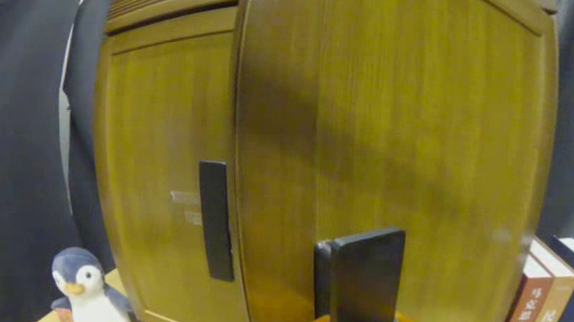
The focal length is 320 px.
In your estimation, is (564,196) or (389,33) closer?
(389,33)

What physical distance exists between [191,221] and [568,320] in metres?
0.566

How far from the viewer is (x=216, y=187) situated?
1.009 ft

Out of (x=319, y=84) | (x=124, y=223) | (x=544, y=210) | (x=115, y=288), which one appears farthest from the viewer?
(x=544, y=210)

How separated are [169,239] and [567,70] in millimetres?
1167

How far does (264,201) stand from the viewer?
0.381ft

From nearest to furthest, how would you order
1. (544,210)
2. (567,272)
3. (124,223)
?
(567,272) < (124,223) < (544,210)

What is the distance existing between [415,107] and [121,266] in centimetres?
48.6

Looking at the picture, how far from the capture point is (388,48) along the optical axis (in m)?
0.131

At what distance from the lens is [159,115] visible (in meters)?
0.351

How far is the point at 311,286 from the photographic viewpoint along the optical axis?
0.127 m

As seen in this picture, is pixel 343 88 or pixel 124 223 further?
pixel 124 223

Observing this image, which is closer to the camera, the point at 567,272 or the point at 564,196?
the point at 567,272

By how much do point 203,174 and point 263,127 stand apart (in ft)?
0.686

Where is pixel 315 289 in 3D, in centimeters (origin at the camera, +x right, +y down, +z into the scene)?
(1.1, 6.3, 12.7)

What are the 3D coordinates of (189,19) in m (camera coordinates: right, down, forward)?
(-0.122, -0.186, 0.321)

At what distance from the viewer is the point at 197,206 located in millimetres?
355

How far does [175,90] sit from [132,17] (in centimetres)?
15.4

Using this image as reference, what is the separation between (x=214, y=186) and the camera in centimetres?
30.8

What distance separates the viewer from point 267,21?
0.349 ft

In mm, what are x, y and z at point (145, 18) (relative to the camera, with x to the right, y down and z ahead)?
(-190, -207, 336)

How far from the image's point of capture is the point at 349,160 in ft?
0.436

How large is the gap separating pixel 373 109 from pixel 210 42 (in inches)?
9.90
